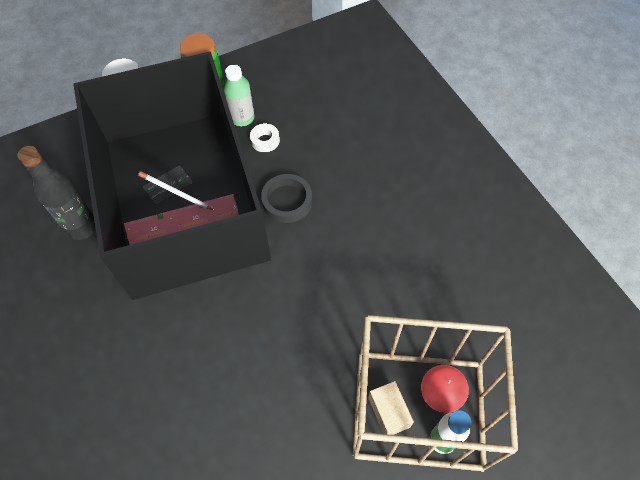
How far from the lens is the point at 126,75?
1090 mm

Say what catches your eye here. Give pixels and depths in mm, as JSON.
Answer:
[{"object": "box", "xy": [390, 409], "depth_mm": 906}, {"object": "bottle", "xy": [238, 96], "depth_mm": 1162}]

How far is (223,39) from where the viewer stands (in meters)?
2.64

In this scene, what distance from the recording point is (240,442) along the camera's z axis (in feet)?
3.05

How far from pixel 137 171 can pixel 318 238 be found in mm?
400

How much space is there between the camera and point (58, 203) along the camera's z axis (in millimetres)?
1003

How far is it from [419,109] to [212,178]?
467 millimetres

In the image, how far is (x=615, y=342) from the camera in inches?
39.41

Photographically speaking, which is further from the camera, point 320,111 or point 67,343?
point 320,111

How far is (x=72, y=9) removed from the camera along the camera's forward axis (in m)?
2.75

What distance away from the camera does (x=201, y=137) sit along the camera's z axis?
1.22 meters

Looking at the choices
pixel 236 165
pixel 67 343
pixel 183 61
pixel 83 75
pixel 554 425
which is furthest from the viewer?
pixel 83 75

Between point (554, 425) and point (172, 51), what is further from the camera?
point (172, 51)

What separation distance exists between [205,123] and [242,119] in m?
0.08

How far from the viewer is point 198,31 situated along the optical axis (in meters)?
2.67

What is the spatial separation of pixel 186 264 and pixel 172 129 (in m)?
0.37

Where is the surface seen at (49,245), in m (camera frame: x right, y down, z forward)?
(-0.514, 0.010, 1.106)

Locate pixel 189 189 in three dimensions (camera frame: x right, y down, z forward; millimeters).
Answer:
(-260, -101, 1161)
